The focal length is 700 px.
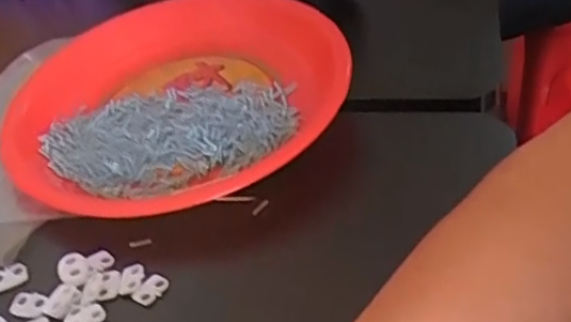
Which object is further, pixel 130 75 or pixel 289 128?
pixel 130 75

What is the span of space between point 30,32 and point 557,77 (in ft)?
2.98

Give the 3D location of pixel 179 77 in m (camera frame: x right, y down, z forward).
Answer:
(-0.076, -0.060, 0.509)

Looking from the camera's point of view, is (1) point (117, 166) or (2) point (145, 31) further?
(2) point (145, 31)

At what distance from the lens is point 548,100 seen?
1289mm

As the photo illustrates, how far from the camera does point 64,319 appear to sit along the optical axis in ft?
1.19

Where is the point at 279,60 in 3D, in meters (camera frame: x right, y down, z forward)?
(-0.004, -0.070, 0.487)

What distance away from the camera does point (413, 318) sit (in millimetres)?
245

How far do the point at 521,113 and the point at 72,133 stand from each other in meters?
1.02

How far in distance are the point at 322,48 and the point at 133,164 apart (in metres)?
0.14

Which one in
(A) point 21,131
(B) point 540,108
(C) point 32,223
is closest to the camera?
(C) point 32,223

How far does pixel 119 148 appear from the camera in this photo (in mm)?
454

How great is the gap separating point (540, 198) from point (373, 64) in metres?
0.39

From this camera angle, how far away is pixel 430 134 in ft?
1.51

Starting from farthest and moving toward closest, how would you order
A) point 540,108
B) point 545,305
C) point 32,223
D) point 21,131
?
point 540,108 > point 21,131 > point 32,223 > point 545,305

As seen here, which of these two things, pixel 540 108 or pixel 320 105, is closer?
pixel 320 105

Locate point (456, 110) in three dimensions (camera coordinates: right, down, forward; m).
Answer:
(0.114, -0.033, 0.456)

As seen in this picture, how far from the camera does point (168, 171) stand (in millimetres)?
437

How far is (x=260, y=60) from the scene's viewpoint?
500 mm

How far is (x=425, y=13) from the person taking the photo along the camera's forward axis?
0.58 metres

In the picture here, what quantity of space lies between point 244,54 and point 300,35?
0.150 feet

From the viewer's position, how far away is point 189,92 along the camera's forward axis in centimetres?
48.7
